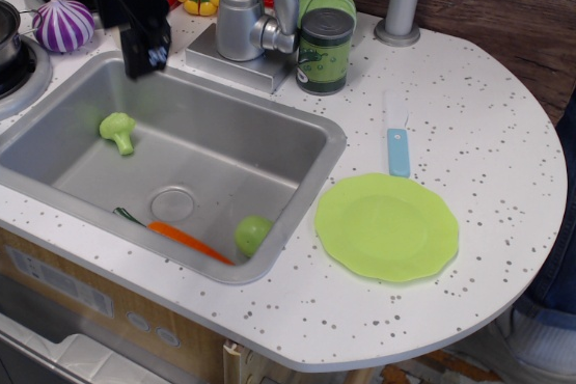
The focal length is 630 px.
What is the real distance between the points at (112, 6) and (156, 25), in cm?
9.0
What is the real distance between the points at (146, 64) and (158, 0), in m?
0.054
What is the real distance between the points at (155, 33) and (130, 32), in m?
0.019
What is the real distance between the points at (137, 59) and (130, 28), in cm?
2.2
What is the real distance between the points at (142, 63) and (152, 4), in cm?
5.1
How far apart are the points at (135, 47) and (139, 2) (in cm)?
2.7
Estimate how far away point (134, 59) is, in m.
0.394
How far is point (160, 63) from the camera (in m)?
0.421
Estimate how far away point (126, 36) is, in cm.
38.0
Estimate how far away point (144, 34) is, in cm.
38.0
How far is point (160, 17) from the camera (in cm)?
36.8
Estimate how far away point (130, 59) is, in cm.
39.4
